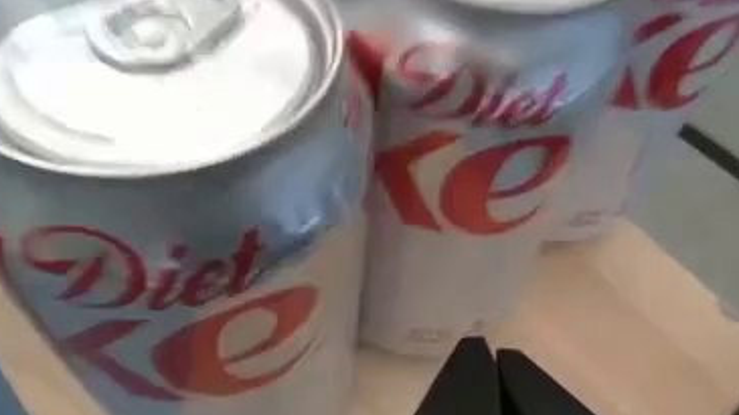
How far into the scene is the spot at (707,130), counting from the camera? (in mm)
1653 mm

How far does the spot at (541,399) lie from the point of view of this shot? (in mm)
80 mm

The spot at (462,409) vs the spot at (523,310): is the first one nearer the camera? Reply YES or NO.
YES

How far does the spot at (148,11) lie from the point of view of this shot? (in mm)
99 mm

How far away from the viewer does the spot at (604,272) sit? (in mm)
210 mm

